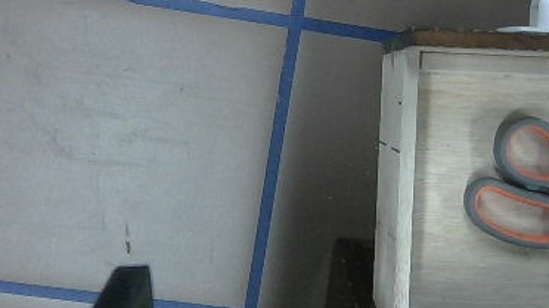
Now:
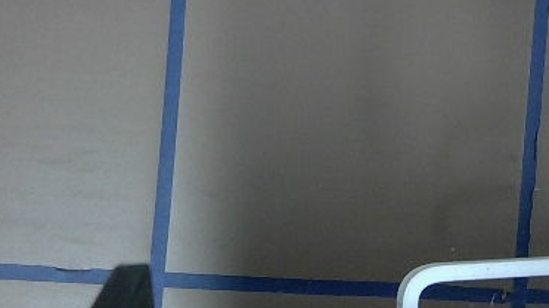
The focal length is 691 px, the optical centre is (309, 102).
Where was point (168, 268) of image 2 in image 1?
[307, 13]
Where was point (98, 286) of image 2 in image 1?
[250, 23]
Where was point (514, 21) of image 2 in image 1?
out of view
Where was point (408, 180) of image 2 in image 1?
out of view
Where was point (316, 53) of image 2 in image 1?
out of view
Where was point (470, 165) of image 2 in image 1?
out of view
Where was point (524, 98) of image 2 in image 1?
out of view
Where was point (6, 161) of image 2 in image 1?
out of view
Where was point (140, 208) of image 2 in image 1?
out of view
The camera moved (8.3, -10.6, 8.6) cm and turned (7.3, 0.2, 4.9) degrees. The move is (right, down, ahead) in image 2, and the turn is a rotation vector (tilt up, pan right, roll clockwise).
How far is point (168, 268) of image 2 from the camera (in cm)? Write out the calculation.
Same point in image 1: (307, 13)
Lens distortion: small
Corrected for the turn = (307, 13) rotated by (-7.3, -0.2, -4.9) degrees = (301, 102)
Parallax in y = 102 - 268 = -166 px
Pixels from centre = 102 - 102 = 0 px
Depth = (focal length * move down - pixels from centre * move ahead) / parallax = (691 * (-10.6) - 0 * 8.6) / (-166) = (-7324.6 - 0) / (-166) = -7324.6 / (-166) = 44.1 cm
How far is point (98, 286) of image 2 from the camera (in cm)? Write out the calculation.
Same point in image 1: (250, 23)
Lens distortion: small
Corrected for the turn = (250, 23) rotated by (-7.3, -0.2, -4.9) degrees = (245, 117)
Parallax in y = 117 - 286 = -169 px
Pixels from centre = 117 - 102 = 15 px
Depth = (focal length * move down - pixels from centre * move ahead) / parallax = (691 * (-10.6) - 15 * 8.6) / (-169) = (-7324.6 - 129) / (-169) = -7453.6 / (-169) = 44.1 cm
